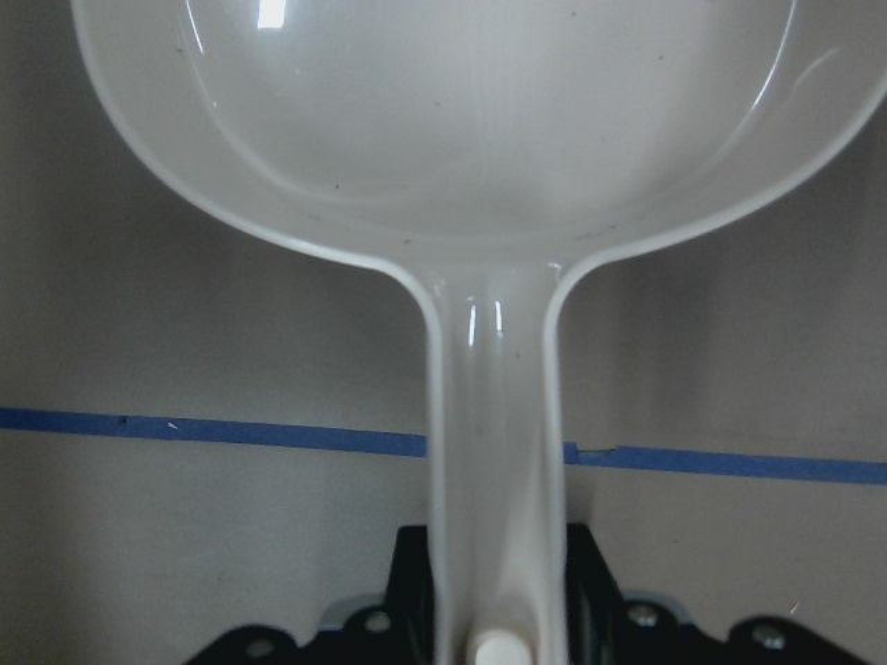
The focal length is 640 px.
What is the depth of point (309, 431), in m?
0.27
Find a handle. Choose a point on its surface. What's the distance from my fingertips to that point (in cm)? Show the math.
Where the fingertips would meet: pixel (494, 566), depth: about 16.0 cm
Handle: pixel (496, 520), depth: about 14.5 cm
Ahead = object depth - fingertip depth = 14.5 - 16.0 = -1.5 cm
Right of the fingertips: about -0.1 cm
Down from the fingertips: about -1.6 cm
Distance = sqrt(ahead^2 + right^2 + down^2) = sqrt((-1.5)^2 + (-0.1)^2 + (-1.6)^2) = 2.2 cm
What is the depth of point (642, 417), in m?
0.26
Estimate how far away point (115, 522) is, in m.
0.29
